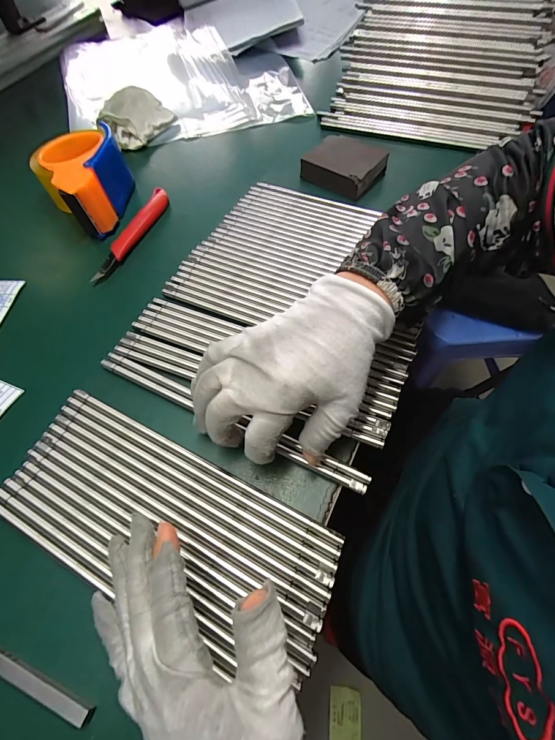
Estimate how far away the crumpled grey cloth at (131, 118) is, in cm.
48.7
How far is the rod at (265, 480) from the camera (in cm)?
25.9
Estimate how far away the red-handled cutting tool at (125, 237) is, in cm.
38.8
